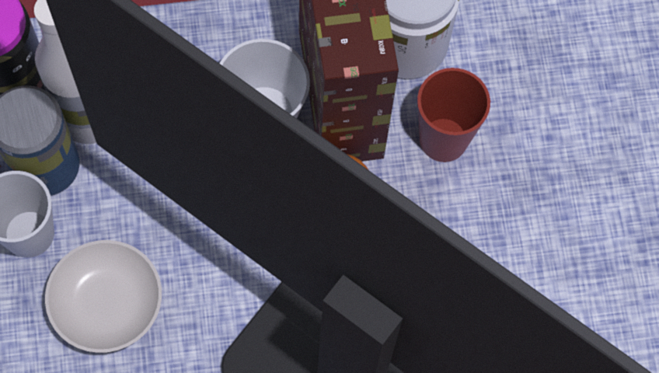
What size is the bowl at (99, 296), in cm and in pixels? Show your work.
Actual size ≈ 10.6 cm
Endpoints: (45, 296), (161, 296)
Apparent size = 161 - 45 = 116 px
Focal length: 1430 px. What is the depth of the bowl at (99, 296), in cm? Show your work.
Depth = focal length · actual size / apparent size = 1430 · 10.6 / 116 = 130.7 cm
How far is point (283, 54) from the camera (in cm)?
135.8
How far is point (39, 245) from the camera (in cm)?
132.4
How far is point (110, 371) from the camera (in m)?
1.32
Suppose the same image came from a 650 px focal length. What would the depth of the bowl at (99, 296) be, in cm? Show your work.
Depth = focal length · actual size / apparent size = 650 · 10.6 / 116 = 59.4 cm
